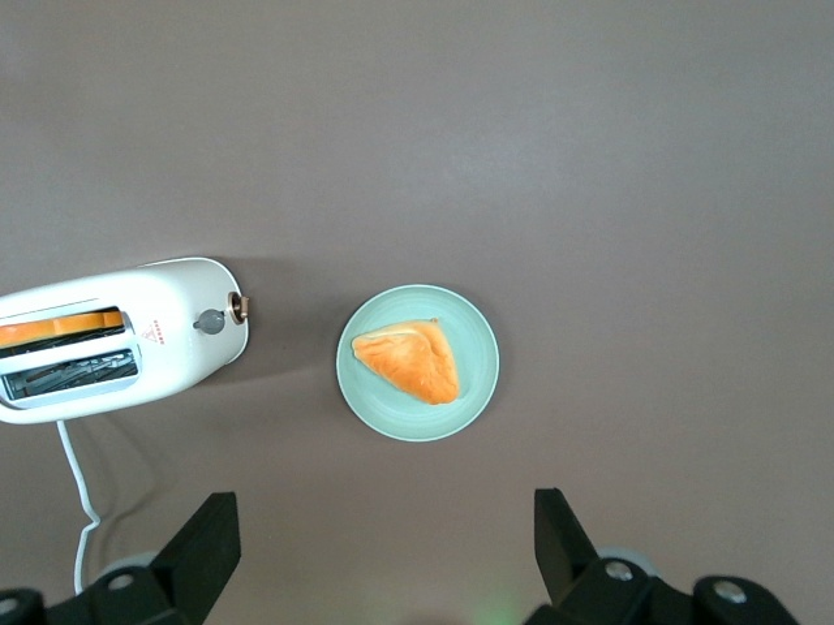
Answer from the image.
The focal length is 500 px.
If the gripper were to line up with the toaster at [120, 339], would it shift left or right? Left
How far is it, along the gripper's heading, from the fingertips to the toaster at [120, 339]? 32cm
